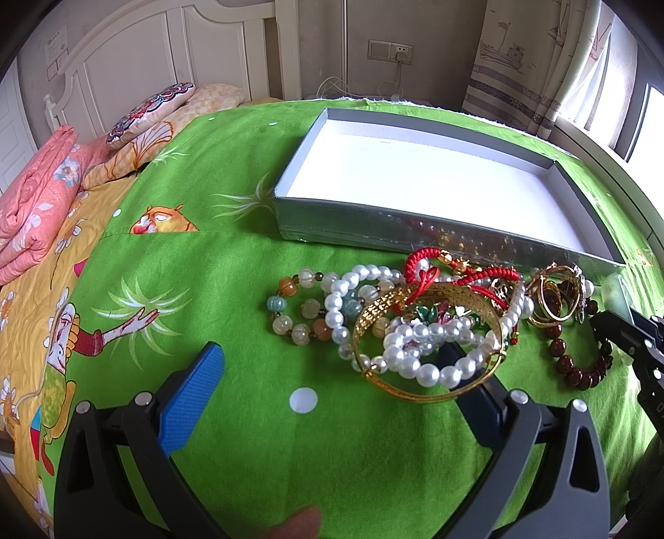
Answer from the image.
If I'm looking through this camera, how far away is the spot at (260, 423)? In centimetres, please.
I'd say 9.4 cm.
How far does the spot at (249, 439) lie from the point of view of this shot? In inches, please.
Depth: 3.5 in.
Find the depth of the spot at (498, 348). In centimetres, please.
That's 8.0 cm.
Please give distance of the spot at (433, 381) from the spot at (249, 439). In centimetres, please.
Close to 7.9 cm.
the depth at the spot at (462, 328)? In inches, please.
The depth is 3.8 in.
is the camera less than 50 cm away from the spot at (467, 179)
yes
